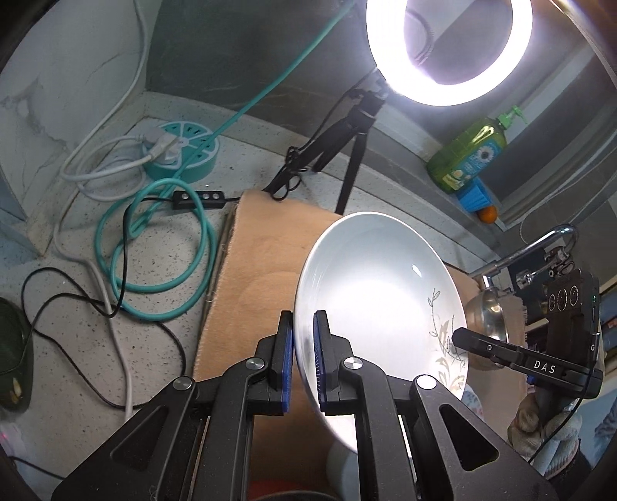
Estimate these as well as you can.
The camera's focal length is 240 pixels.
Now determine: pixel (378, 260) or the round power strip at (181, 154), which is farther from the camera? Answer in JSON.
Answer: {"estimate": "round power strip at (181, 154)"}
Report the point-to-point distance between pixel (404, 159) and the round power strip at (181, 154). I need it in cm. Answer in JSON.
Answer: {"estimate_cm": 42.0}
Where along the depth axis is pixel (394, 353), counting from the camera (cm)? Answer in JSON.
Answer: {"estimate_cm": 16.6}
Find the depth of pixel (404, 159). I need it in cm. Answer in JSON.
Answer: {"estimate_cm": 44.1}
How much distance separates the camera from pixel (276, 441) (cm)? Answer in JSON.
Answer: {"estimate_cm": 16.6}
